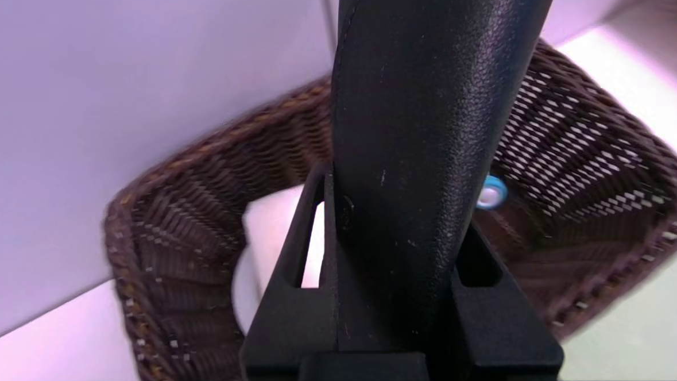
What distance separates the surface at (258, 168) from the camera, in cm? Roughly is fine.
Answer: 27
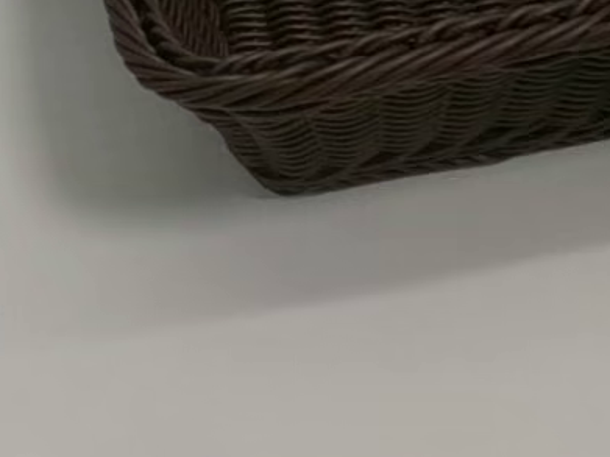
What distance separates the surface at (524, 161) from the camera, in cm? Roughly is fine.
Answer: 40
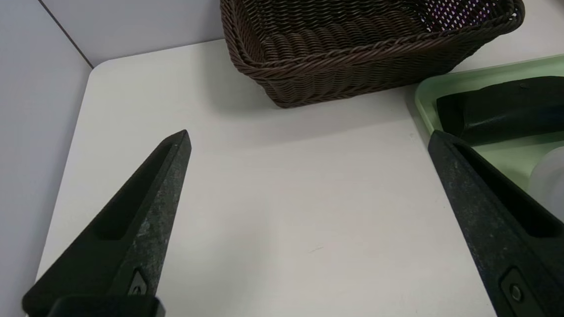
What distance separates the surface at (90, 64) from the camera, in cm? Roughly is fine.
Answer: 48
